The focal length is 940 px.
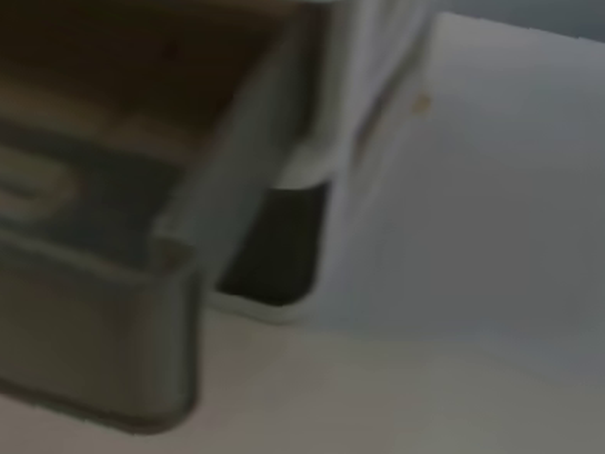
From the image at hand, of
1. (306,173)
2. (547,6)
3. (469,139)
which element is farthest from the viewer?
(547,6)

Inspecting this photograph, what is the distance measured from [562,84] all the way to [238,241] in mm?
341

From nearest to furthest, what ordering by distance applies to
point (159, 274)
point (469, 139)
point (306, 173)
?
point (159, 274)
point (306, 173)
point (469, 139)

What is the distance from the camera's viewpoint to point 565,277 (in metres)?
0.513

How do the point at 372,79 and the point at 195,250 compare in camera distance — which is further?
the point at 372,79

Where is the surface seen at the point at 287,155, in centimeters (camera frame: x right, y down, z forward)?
(-0.6, -3.1, 40.9)

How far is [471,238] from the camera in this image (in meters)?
0.527

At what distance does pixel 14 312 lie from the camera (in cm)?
30.5

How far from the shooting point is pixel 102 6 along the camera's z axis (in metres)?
0.489

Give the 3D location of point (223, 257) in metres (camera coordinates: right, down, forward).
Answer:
(-0.029, 0.011, 0.344)

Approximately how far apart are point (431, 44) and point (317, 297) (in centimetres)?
20.2

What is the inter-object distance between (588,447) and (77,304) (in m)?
0.262

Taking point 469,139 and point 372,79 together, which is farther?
point 469,139

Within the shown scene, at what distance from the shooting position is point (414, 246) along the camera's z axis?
52.0cm

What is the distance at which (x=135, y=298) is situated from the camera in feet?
0.902

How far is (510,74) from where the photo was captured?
63.1cm

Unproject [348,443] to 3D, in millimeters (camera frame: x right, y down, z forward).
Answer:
(21, 99, 429)

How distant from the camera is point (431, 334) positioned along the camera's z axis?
18.80 inches

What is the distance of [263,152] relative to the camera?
36.1 cm

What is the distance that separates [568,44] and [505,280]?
221mm

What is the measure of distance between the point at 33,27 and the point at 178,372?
252 mm

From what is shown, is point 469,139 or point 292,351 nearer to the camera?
point 292,351

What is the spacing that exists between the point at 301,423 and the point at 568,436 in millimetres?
123
